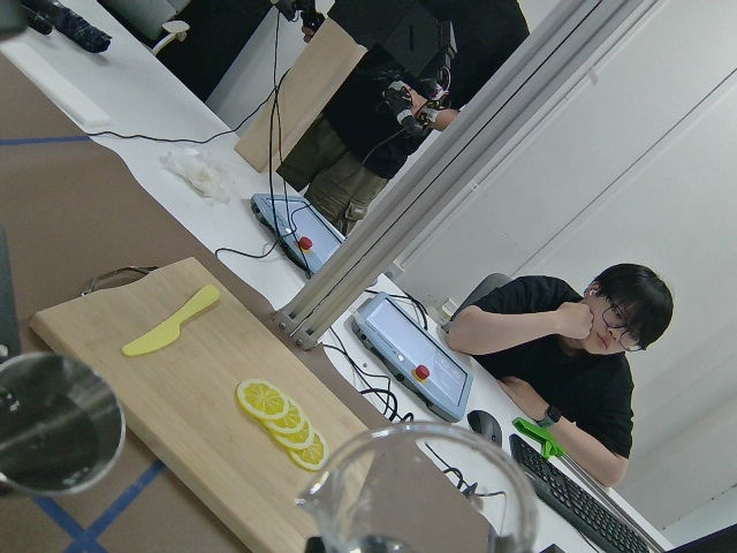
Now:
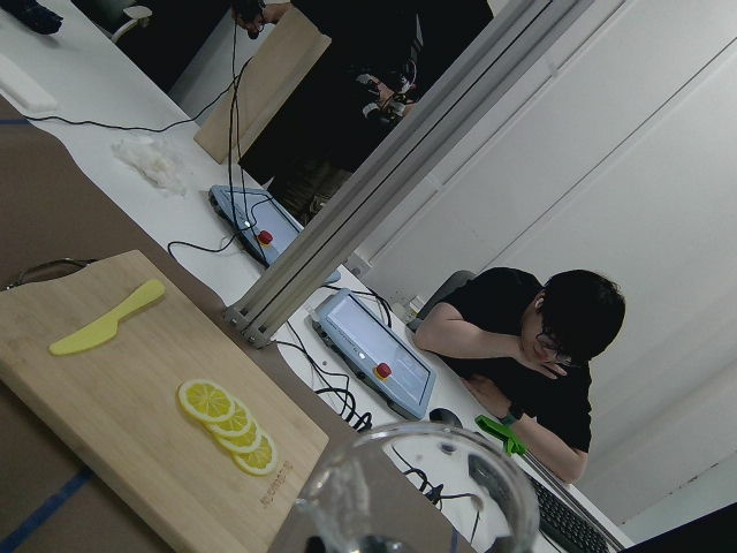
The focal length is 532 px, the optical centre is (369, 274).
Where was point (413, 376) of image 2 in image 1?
[451, 378]
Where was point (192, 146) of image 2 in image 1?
[234, 156]
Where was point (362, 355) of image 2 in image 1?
[400, 357]
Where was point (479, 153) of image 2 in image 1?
[511, 156]
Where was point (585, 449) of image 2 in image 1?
[625, 454]
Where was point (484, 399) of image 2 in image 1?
[521, 401]
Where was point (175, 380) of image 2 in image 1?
[233, 380]
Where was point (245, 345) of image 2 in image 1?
[294, 347]
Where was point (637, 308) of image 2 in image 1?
[676, 309]
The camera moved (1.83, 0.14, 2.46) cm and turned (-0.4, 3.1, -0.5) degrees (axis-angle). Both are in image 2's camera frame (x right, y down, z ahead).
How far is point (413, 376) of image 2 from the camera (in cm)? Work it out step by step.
Match in image 1: (451, 378)
Lens distortion: small
Without the rotation = (451, 378) rotated by (0.4, -3.1, 0.5) degrees = (421, 374)
Disparity in x = 421 - 413 = 8 px, too small to triangulate
Estimated depth ~ 115.0 cm
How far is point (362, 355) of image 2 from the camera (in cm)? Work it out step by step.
Match in image 1: (400, 357)
Lens distortion: small
Without the rotation = (400, 357) rotated by (0.4, -3.1, 0.5) degrees = (370, 353)
Disparity in x = 370 - 362 = 8 px, too small to triangulate
Estimated depth ~ 105.6 cm
